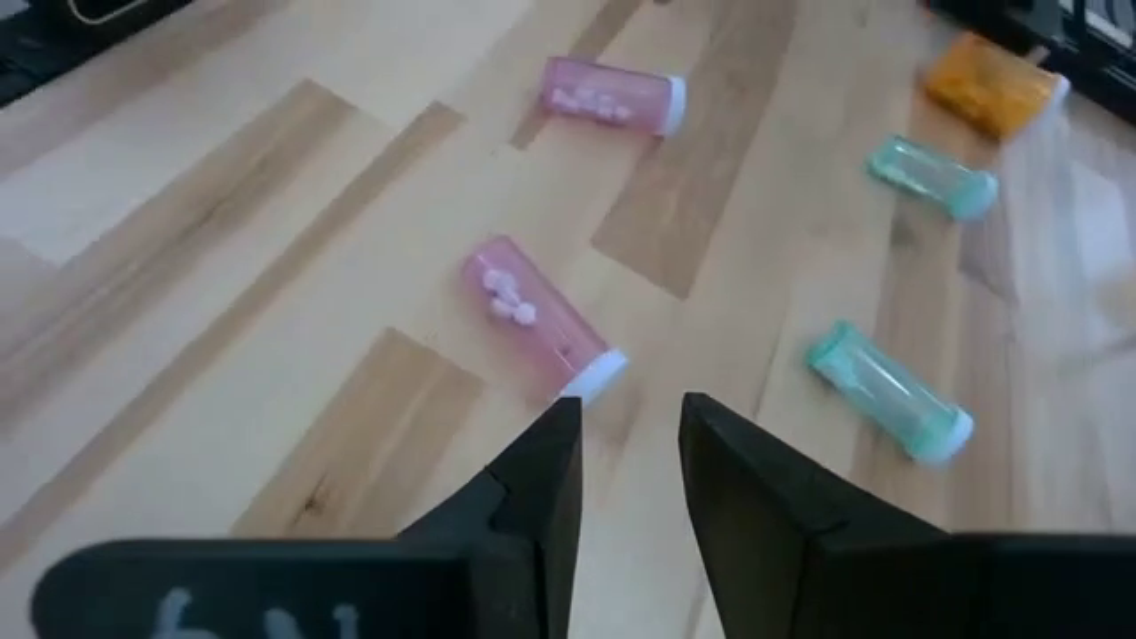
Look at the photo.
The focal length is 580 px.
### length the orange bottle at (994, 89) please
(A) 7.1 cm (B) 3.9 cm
A

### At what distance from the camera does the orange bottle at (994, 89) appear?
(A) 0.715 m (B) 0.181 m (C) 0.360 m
C

